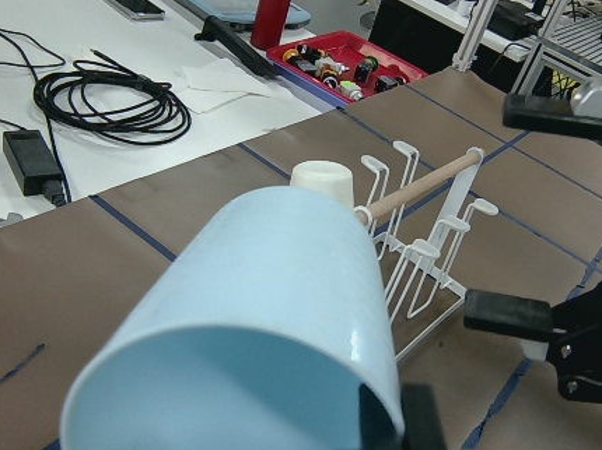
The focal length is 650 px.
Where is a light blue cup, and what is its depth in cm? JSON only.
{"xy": [228, 378], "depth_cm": 18.6}
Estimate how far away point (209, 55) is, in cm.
127.6
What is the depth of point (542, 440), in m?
0.64
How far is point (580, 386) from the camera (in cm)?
40.7
